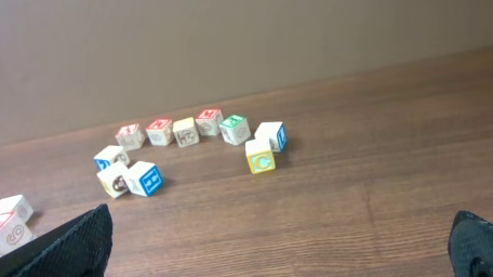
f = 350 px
2 cm: is the blue-marked cube at pixel (x=144, y=179) wider than that? (yes/no) Yes
I'd like the distance from the camera to the blue-marked cube at pixel (x=144, y=179). Answer in a sentence. The blue-marked cube at pixel (x=144, y=179) sits 42.5 cm from the camera.
What depth would a depth sensor at the camera report for the yellow-marked cube at pixel (x=258, y=152)? Answer in a sentence. As far as I can tell, the yellow-marked cube at pixel (x=258, y=152) is 41.9 cm from the camera.
